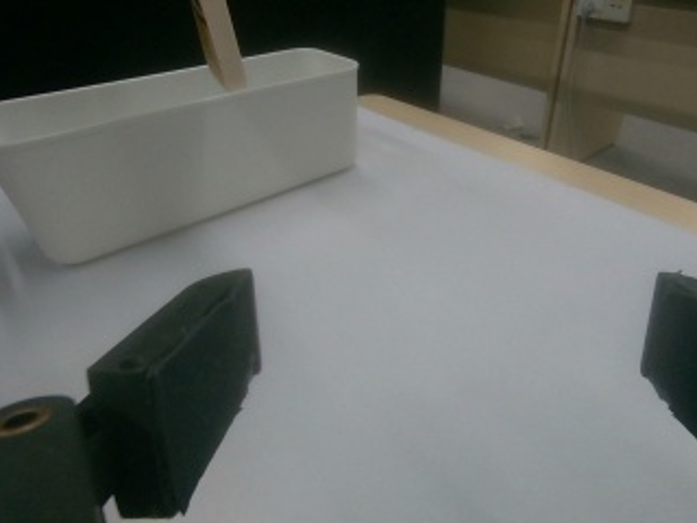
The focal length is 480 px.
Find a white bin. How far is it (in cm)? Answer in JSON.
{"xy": [123, 157], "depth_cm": 31.5}
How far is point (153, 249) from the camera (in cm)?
34.9
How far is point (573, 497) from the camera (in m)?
0.202
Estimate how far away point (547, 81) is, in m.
1.756
